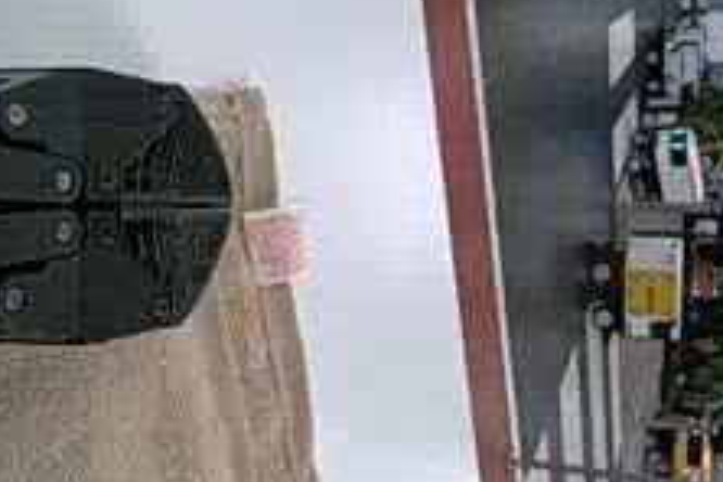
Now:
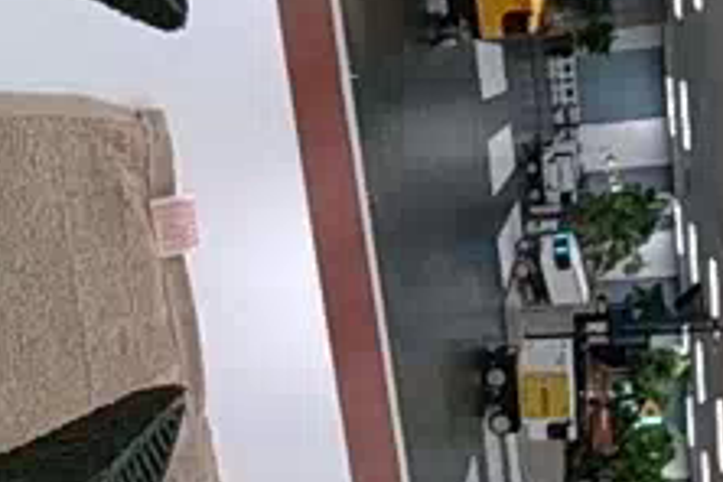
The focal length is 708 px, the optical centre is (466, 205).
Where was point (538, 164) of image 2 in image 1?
[660, 53]
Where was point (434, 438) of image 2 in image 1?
[536, 327]
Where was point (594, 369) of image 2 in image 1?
[700, 268]
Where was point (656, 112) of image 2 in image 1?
out of view
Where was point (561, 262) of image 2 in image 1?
[677, 158]
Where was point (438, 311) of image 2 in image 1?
[547, 204]
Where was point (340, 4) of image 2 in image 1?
out of view
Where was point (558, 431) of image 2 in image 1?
[662, 330]
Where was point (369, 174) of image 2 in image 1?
[485, 62]
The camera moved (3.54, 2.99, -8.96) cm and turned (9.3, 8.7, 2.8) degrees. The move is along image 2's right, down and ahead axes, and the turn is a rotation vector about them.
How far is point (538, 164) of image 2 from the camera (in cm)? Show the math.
Match in image 1: (660, 53)
Lens distortion: small
Without the rotation = (660, 53) rotated by (-9.3, -8.7, -2.8) degrees = (541, 167)
Disparity in x = 541 - 538 = 3 px, too small to triangulate
Depth ≈ 955.2 cm
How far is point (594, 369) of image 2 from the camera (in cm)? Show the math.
Match in image 1: (700, 268)
Lens distortion: small
Without the rotation = (700, 268) rotated by (-9.3, -8.7, -2.8) degrees = (595, 373)
Disparity in y = 373 - 369 = 4 px, too small to triangulate
Depth ≈ 1084.7 cm
